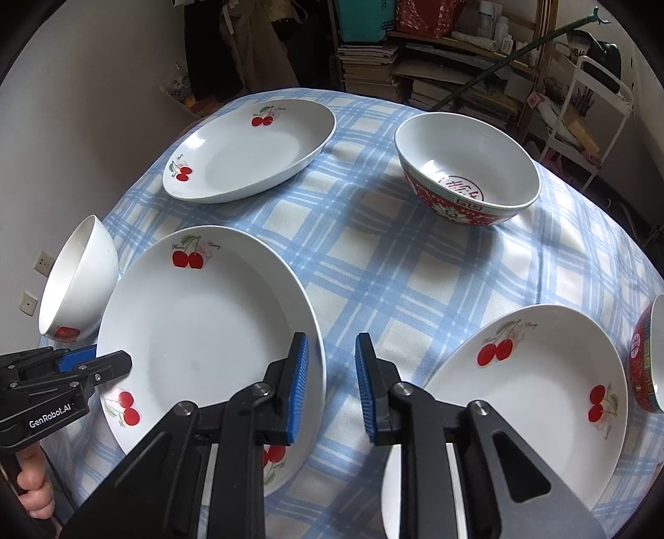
Question: i need the depth for the red patterned bowl at [469, 178]
In mm, please. If it isn't there, say missing.
Answer: 188mm, roughly.

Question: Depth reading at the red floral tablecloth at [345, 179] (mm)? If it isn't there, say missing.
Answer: missing

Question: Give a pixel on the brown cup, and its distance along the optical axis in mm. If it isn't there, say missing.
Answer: missing

Question: Give a pixel on a checked tablecloth, and its distance along the optical axis in mm. If it isn't there, say missing.
Answer: [374, 269], 162mm

